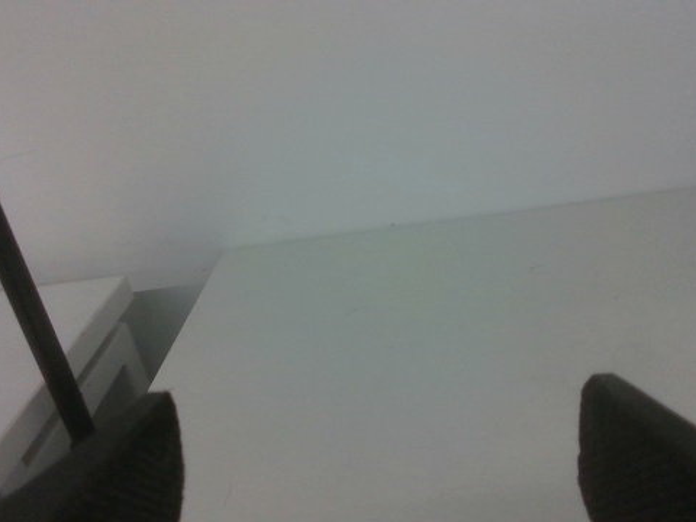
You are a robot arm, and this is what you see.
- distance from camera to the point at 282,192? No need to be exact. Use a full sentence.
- In camera coordinates, the point at 282,192 has a depth of 64 cm.
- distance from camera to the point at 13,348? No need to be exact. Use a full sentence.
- In camera coordinates, the point at 13,348 has a depth of 56 cm.
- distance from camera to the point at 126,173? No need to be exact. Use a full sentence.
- In camera coordinates, the point at 126,173 has a depth of 65 cm.
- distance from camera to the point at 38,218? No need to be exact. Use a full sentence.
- In camera coordinates, the point at 38,218 has a depth of 68 cm.
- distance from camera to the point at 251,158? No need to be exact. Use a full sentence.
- In camera coordinates, the point at 251,158 has a depth of 63 cm.
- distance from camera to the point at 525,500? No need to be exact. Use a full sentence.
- In camera coordinates, the point at 525,500 has a depth of 31 cm.
